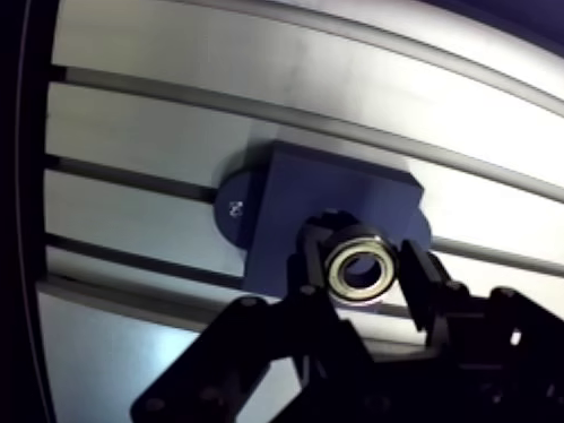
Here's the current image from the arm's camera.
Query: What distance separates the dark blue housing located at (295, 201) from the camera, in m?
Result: About 0.20 m.
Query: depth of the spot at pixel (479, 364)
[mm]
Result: About 90 mm.
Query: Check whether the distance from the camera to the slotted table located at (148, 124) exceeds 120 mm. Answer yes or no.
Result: Yes.
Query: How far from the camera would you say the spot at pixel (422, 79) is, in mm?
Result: About 204 mm.
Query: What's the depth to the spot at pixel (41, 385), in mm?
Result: About 270 mm.
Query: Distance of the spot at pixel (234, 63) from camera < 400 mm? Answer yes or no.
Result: Yes.
